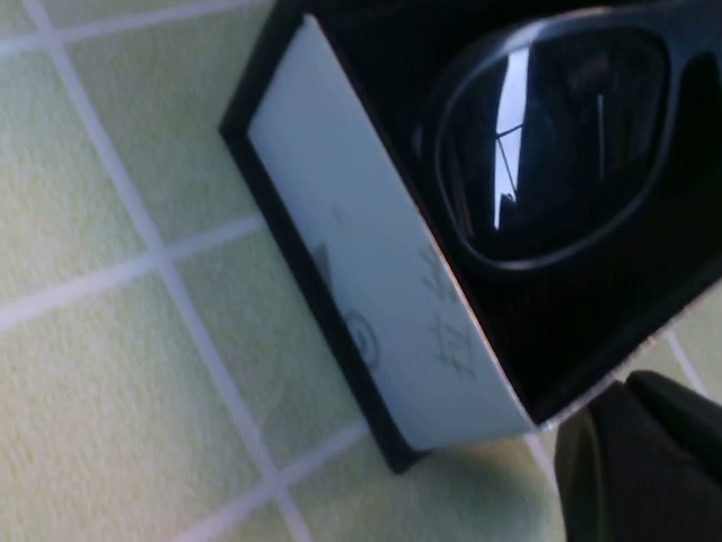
1. From where this photo was taken, how far away is the surface at x=324, y=464? Measure in centimeters. A rough figure will do. Return JSON.
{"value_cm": 12}
2. At what distance from the camera does the surface at x=78, y=40 appear? Measure in centimeters. A rough figure will do. Return JSON.
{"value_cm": 13}
3. How far is the surface at x=78, y=40 from the surface at x=689, y=298? Measure in centimeters. A rough figure will do. Return JSON.
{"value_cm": 12}
